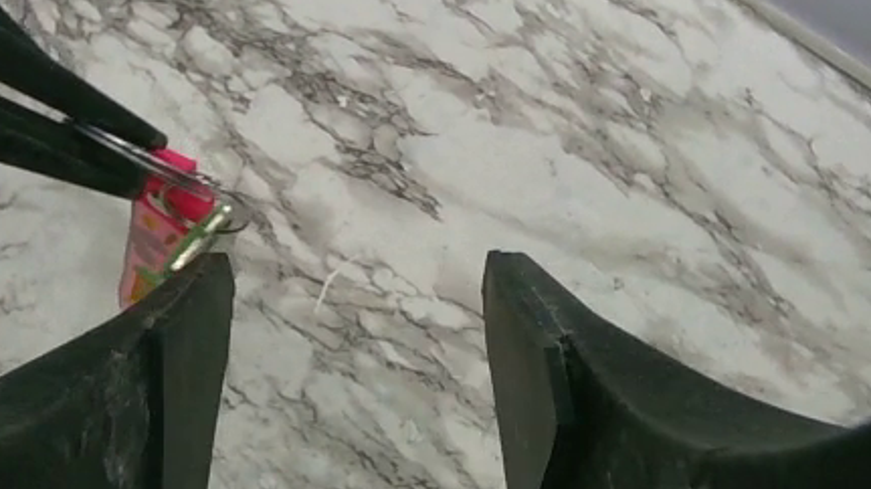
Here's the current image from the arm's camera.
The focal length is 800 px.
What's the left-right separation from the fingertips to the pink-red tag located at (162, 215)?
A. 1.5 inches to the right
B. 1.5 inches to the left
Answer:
B. 1.5 inches to the left
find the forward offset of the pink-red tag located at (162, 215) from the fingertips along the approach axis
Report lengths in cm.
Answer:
1.3 centimeters
